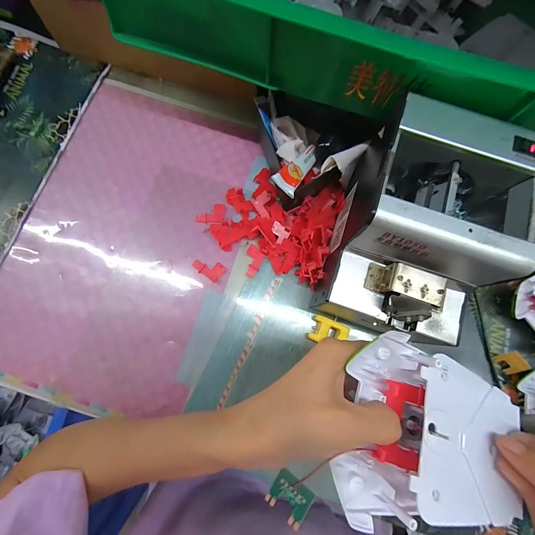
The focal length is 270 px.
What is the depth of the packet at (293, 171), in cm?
29.6
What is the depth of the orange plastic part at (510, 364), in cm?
30.9
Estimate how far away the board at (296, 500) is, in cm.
16.2
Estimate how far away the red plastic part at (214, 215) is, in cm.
33.7
